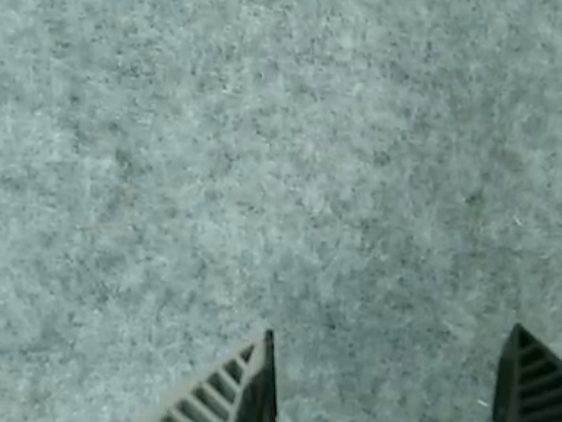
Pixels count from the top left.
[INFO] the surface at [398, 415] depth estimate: 6.1 inches.
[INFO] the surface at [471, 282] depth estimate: 6.4 inches.
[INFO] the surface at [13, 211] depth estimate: 6.0 inches.
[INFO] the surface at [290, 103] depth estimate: 6.5 inches.
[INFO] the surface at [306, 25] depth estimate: 6.7 inches.
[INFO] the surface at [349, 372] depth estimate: 6.1 inches.
